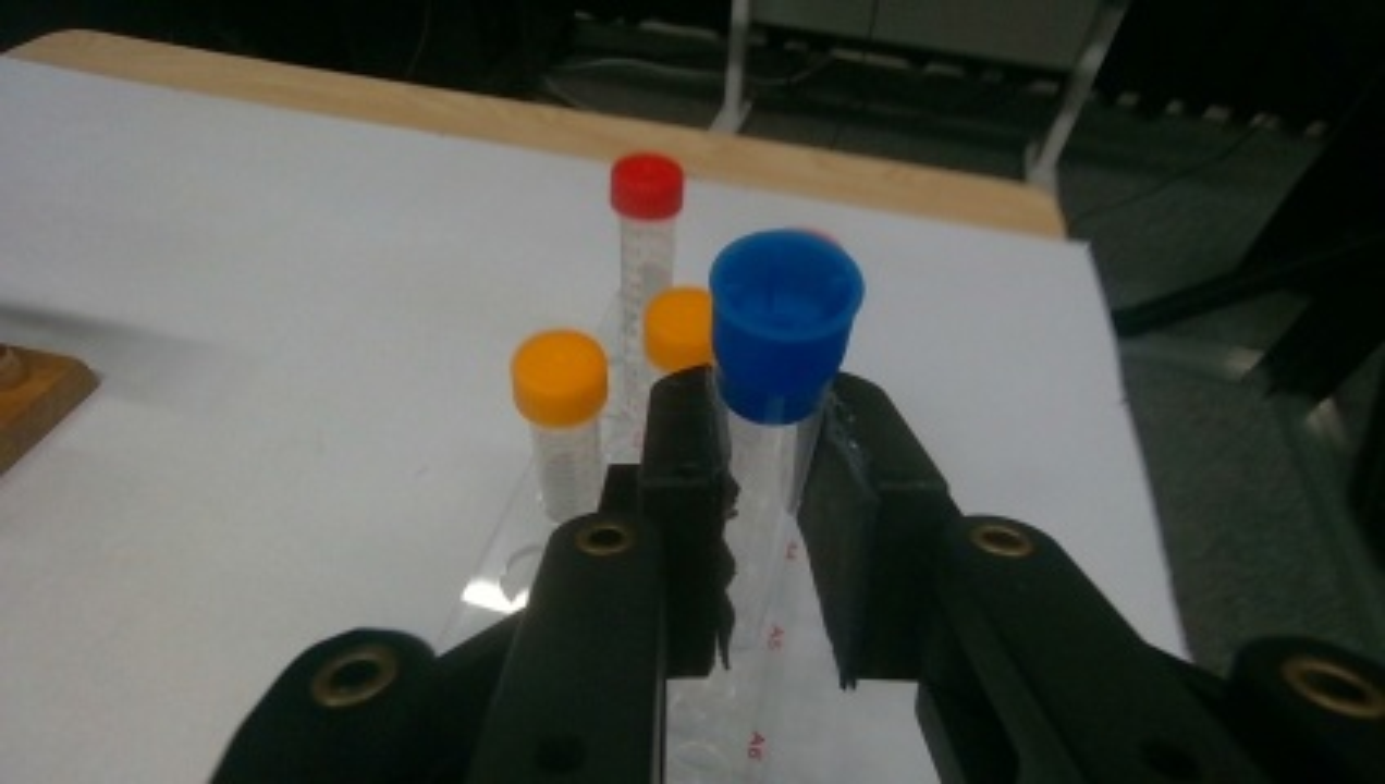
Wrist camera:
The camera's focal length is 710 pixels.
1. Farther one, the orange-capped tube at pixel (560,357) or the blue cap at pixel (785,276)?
The orange-capped tube
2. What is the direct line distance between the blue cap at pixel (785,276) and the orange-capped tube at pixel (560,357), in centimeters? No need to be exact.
10 cm
